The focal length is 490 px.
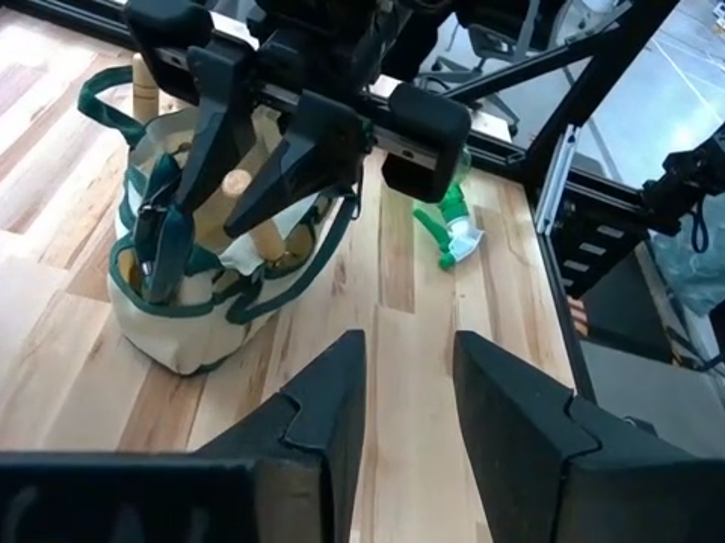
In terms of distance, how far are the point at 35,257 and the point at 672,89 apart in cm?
441.7

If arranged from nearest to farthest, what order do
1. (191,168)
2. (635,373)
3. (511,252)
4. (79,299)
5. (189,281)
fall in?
(191,168), (189,281), (79,299), (511,252), (635,373)

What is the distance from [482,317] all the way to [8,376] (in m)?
0.422

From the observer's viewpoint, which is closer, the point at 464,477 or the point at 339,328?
the point at 464,477

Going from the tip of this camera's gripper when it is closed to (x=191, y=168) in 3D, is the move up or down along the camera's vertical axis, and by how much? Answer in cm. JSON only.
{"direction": "up", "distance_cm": 7.0}

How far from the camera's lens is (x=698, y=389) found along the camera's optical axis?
1.933 meters

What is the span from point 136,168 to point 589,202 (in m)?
0.669

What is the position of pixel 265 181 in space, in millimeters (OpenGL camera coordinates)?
(-46, 42, -230)

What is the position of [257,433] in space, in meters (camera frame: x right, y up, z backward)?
(-0.014, -0.021, -0.063)

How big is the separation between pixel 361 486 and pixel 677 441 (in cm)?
180.2

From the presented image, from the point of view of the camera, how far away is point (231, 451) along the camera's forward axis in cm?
5.9

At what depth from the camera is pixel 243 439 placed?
2.43 inches

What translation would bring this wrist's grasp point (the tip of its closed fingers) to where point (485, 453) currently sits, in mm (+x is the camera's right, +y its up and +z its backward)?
(11, -12, 25)

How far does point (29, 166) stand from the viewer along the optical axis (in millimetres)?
455

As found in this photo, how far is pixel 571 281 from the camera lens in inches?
34.53

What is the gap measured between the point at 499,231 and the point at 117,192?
17.77 inches

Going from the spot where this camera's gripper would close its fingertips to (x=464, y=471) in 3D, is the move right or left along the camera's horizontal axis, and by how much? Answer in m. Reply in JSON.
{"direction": "right", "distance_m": 0.074}

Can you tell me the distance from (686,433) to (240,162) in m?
2.032

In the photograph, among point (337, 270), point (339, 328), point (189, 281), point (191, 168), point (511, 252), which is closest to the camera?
point (191, 168)

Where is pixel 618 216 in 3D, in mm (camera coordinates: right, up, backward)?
(407, 88, -771)

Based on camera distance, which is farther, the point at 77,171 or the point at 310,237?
the point at 77,171

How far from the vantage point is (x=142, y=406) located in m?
0.351

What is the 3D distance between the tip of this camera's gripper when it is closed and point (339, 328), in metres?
0.349

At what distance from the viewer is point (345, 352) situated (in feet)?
0.301

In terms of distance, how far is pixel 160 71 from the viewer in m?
0.281

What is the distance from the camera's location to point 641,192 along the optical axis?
804 mm

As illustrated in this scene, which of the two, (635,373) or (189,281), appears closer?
(189,281)
